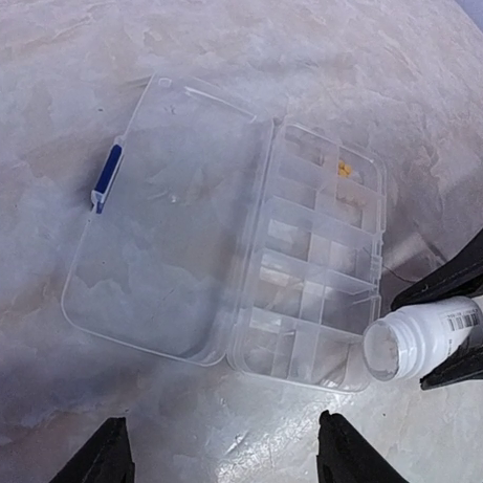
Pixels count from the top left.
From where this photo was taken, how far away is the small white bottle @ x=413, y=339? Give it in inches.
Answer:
About 5.1 inches from the camera.
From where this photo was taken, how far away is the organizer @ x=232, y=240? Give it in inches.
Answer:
About 6.7 inches from the camera.
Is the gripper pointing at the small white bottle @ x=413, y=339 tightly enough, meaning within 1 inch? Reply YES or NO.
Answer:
NO
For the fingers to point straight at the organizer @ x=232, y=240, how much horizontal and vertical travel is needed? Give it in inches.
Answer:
Jog 0.2 inches right and 0.7 inches up.
